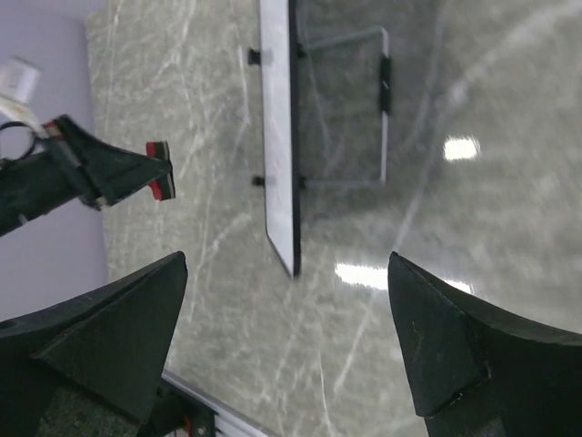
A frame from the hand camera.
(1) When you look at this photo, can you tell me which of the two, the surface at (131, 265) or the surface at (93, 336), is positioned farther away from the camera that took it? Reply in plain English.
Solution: The surface at (131, 265) is further away.
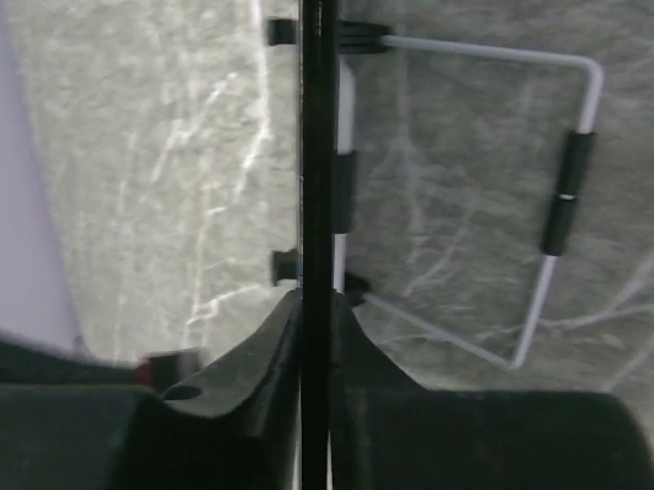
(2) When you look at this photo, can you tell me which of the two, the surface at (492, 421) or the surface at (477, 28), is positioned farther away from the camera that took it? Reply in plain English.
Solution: The surface at (477, 28) is further away.
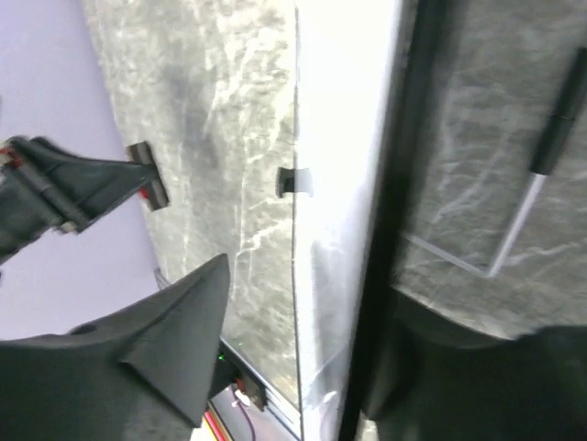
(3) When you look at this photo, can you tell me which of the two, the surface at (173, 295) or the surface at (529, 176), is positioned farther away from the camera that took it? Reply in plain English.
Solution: The surface at (529, 176) is further away.
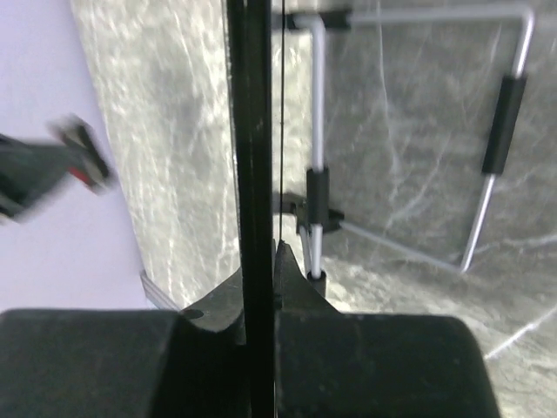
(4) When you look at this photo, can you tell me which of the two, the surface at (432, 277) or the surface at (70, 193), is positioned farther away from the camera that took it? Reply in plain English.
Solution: The surface at (70, 193) is further away.
